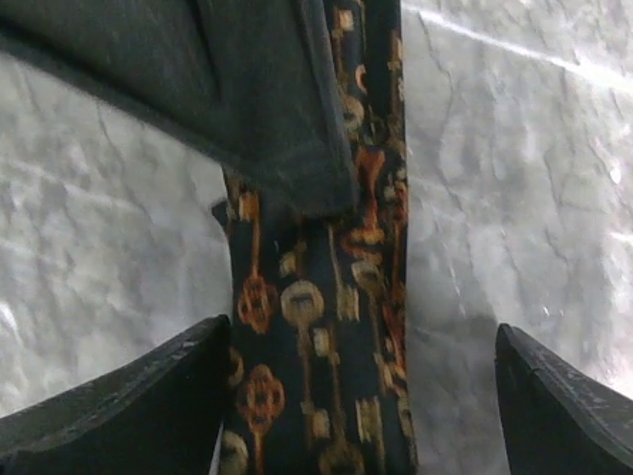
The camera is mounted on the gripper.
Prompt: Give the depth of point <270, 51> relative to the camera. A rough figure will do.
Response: Roughly 5 inches from the viewpoint.

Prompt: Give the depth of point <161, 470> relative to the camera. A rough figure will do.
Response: Roughly 4 inches from the viewpoint.

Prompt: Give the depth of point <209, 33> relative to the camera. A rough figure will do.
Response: Roughly 4 inches from the viewpoint.

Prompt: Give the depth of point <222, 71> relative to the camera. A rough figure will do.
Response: Roughly 5 inches from the viewpoint.

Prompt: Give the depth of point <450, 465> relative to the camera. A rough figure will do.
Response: Roughly 6 inches from the viewpoint.

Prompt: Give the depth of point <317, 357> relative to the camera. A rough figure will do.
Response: Roughly 5 inches from the viewpoint.

